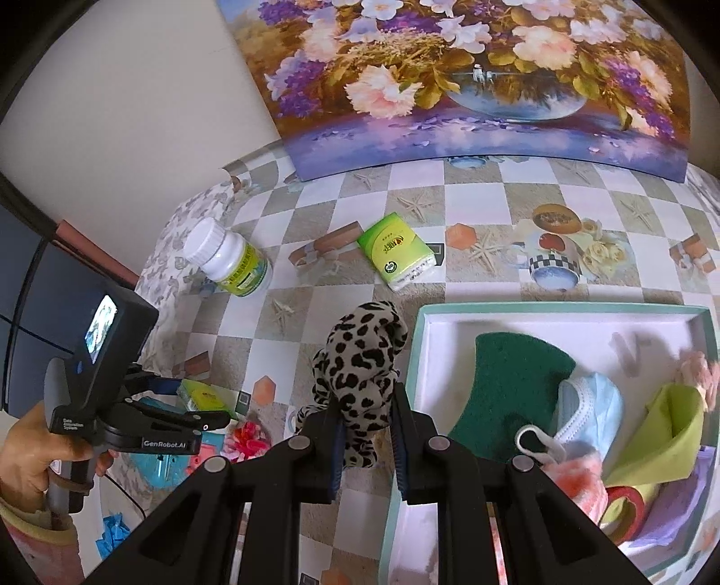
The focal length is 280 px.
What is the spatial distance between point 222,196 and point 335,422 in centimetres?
54.9

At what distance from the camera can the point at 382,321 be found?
11.6cm

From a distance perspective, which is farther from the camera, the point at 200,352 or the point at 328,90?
the point at 200,352

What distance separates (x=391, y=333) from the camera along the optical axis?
0.118 m

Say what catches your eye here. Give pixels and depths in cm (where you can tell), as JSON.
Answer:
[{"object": "flower painting", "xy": [472, 81]}, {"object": "leopard-print scrunchie", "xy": [360, 360], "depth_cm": 10.4}, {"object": "green sponge", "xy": [508, 383], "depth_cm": 15.7}, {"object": "green cloth", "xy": [661, 437]}, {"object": "mint-edged white tray", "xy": [418, 342], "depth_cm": 19.8}, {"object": "blue face mask", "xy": [584, 405], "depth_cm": 11.7}]

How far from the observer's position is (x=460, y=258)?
23.7 cm

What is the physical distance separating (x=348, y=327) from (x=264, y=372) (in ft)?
0.618

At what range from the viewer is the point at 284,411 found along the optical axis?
244 mm

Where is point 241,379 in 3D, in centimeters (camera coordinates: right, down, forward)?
(-13.4, 6.8, 27.6)

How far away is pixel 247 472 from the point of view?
0.215ft

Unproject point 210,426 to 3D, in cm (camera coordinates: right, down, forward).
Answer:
(-13.8, 9.8, 20.5)

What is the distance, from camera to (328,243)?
30.1 cm

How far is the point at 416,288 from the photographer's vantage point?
242 millimetres

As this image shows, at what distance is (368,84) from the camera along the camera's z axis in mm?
234

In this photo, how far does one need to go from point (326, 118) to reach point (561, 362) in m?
0.358

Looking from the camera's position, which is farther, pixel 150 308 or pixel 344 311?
pixel 344 311

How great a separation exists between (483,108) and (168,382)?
0.456 metres

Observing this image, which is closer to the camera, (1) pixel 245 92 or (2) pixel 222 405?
(2) pixel 222 405
